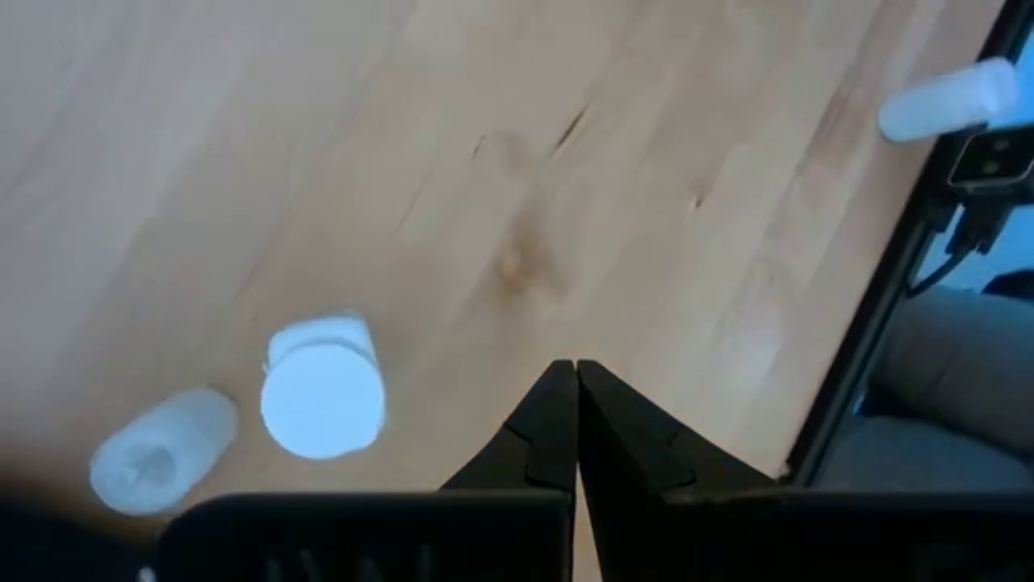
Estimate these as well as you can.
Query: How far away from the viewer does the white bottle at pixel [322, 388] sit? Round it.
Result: About 17 cm
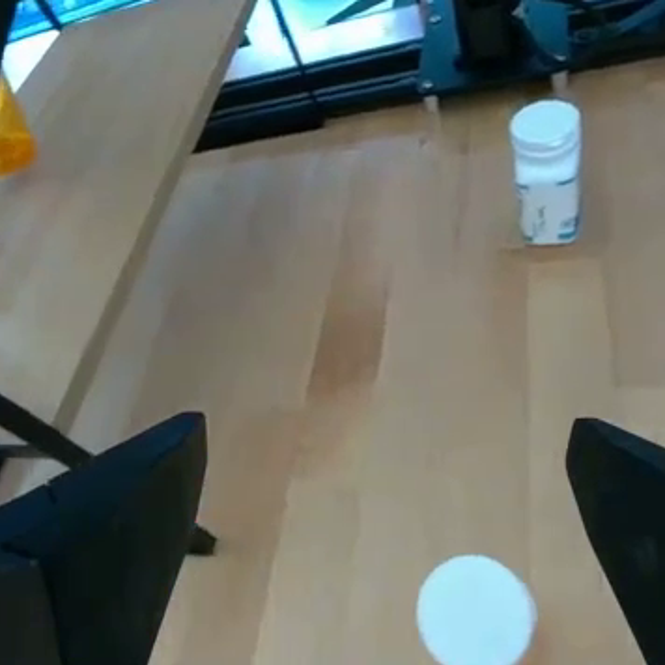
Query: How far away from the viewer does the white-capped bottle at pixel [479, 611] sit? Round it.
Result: About 24 cm
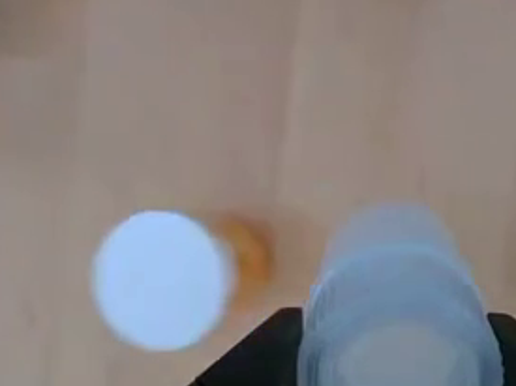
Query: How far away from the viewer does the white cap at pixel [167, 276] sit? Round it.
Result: About 19 cm
